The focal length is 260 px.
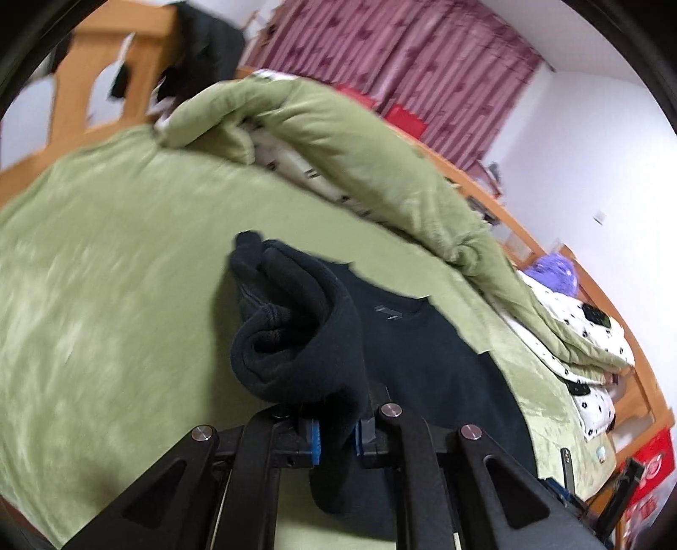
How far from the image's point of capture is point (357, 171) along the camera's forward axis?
55.5 centimetres

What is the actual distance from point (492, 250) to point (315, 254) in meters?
0.592

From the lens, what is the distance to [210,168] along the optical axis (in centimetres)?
49.2

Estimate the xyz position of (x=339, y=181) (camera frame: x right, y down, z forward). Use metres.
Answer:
(0.012, -0.274, 0.588)

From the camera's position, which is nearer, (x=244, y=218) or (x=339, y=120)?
(x=244, y=218)

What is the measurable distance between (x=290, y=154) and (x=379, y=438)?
64.2 cm

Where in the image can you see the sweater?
[296,339]

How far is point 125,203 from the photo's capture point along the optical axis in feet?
0.964

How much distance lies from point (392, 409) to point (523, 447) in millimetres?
411

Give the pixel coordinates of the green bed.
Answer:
(106, 254)

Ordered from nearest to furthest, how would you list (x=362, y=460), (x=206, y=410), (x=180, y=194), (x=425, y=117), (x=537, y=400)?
1. (x=362, y=460)
2. (x=206, y=410)
3. (x=180, y=194)
4. (x=537, y=400)
5. (x=425, y=117)

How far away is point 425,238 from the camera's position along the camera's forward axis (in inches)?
26.40

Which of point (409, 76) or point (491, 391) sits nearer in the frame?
point (491, 391)

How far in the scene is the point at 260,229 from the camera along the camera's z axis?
409 mm

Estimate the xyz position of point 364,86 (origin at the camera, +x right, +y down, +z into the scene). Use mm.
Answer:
(253, -1739, 1657)

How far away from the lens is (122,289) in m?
0.212

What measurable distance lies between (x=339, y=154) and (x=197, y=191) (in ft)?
1.057

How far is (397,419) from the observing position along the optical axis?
7.5 centimetres

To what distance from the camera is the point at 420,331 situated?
0.410 metres
